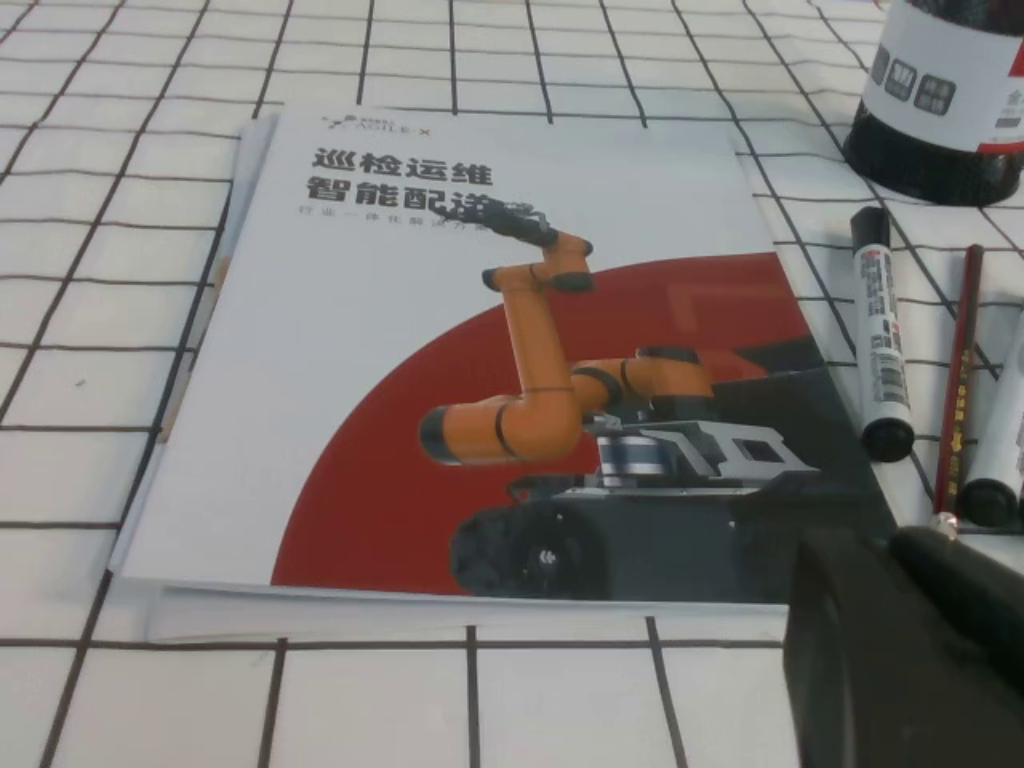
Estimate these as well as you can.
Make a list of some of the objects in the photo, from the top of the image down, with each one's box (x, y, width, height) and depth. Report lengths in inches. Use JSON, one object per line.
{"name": "black and white bottle", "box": [845, 0, 179, 206], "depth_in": 16.8}
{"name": "white marker pen", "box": [851, 206, 64, 256], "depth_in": 12.1}
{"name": "dark red pencil", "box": [933, 245, 51, 286], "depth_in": 12.0}
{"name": "white marker pen", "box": [958, 315, 66, 211], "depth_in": 11.5}

